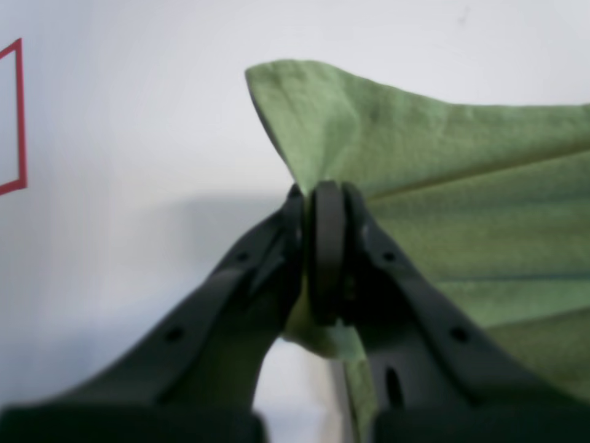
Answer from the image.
What is the distance between the camera and the T-shirt at (x=504, y=202)?
Answer:
About 6.5 inches
camera to point (x=55, y=328) distance pls
Answer:
About 12.3 inches
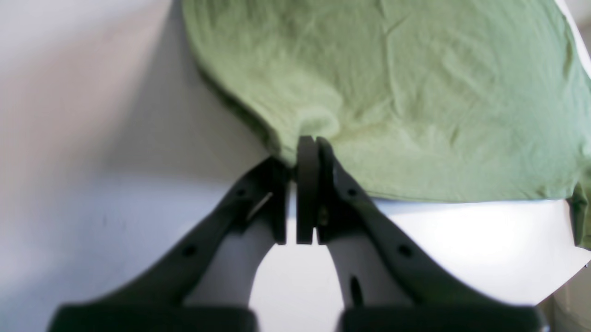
What is the distance between the camera and point (x=230, y=52)?
Answer:
About 7.3 inches
camera to the table at (x=116, y=139) distance pls
Answer:
About 5.7 inches
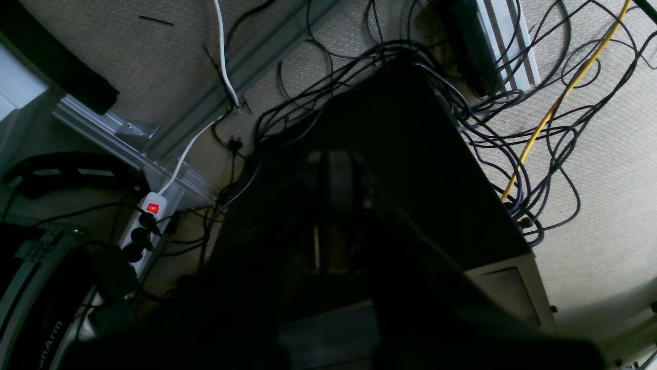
What is the distance between the camera and the power strip at (x=158, y=199)?
Answer:
About 26.5 inches
camera to point (x=117, y=82) distance pls
Answer:
About 24.8 inches
